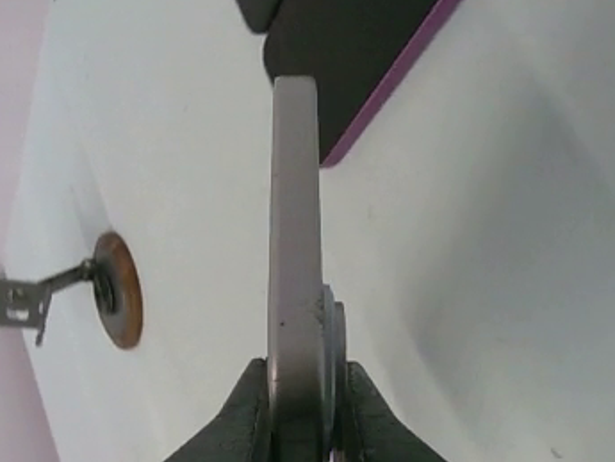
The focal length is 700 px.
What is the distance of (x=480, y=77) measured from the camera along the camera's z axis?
0.745 ft

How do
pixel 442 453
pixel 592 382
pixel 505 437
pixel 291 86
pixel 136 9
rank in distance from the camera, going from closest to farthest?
pixel 291 86
pixel 592 382
pixel 505 437
pixel 442 453
pixel 136 9

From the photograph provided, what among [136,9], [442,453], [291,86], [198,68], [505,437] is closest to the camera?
[291,86]

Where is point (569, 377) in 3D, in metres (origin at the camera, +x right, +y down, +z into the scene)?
(0.081, 0.045, 0.210)

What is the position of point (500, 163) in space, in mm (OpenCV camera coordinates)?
(61, -21, 224)

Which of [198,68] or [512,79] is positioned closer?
[512,79]

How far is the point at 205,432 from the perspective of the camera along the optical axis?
10.1 cm

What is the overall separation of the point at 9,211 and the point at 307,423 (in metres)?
0.802

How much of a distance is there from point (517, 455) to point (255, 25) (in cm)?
21.4

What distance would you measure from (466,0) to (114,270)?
369mm

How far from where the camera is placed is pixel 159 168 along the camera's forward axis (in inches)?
17.92

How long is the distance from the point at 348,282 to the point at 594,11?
5.76 inches

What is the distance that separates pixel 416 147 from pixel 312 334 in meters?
0.166

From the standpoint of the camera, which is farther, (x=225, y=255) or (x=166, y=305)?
(x=166, y=305)

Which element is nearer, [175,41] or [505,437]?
[505,437]

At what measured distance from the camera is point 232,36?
0.355 meters

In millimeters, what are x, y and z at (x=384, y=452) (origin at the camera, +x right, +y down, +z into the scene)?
(10, 30, 93)

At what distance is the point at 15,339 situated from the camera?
930mm

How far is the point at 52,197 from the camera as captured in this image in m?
0.680

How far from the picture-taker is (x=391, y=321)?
10.94 inches

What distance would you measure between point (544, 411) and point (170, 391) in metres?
0.327

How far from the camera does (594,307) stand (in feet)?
0.657

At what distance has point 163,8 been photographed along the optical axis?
1.369 feet
